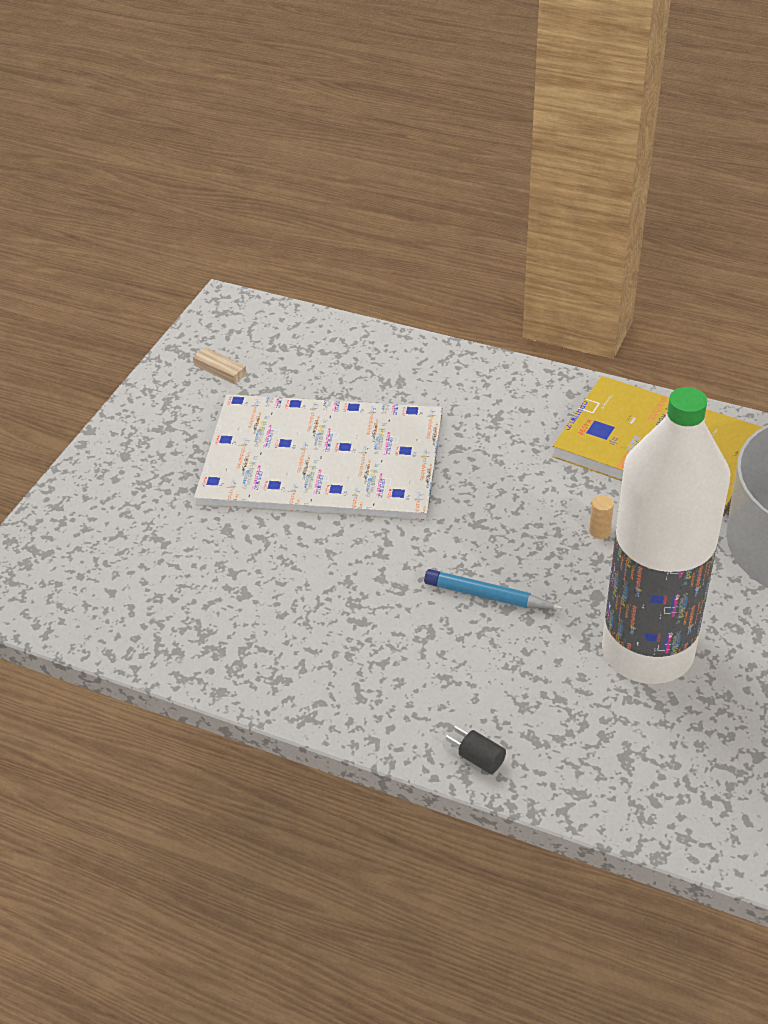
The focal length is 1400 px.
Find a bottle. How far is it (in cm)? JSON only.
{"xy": [665, 544], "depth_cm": 117.7}
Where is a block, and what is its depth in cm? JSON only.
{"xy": [219, 365], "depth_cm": 164.0}
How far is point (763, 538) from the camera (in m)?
1.353
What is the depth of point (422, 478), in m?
1.497
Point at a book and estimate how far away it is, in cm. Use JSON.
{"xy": [322, 457], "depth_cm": 152.5}
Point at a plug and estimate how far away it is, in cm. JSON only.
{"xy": [479, 750], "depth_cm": 123.5}
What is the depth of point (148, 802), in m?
2.285
